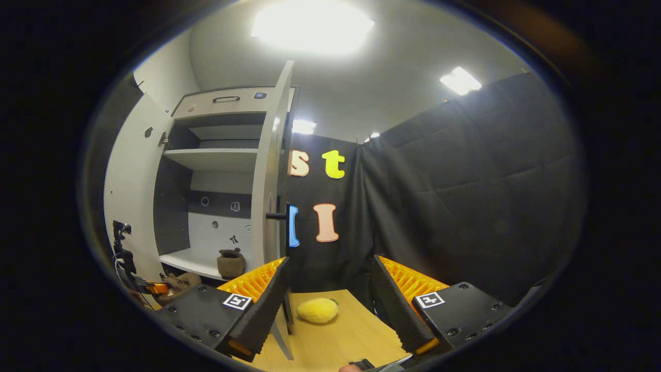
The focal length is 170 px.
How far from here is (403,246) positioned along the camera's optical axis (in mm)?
853

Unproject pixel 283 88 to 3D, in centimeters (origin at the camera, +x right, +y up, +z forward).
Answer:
(-8.5, 20.1, 23.1)

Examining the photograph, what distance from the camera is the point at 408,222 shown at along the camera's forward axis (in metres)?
0.869

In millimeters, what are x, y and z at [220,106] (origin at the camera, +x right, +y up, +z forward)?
(-413, 350, 434)

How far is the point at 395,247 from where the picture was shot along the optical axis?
2.982 feet

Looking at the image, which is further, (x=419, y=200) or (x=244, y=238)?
(x=419, y=200)

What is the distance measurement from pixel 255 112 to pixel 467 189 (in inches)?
36.73

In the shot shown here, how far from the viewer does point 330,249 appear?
1.185 meters

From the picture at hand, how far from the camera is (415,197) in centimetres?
85.0

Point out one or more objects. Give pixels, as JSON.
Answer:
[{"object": "wooden floor", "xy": [335, 343]}]

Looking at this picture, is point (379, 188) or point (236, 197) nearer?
point (236, 197)

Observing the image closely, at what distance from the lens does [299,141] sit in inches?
52.03

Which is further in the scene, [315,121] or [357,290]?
[315,121]

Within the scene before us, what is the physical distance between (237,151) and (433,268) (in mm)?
1021

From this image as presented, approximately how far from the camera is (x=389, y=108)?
1.501 m

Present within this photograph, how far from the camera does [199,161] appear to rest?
508 millimetres

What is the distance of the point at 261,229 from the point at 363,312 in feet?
2.514

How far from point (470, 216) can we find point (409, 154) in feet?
1.884
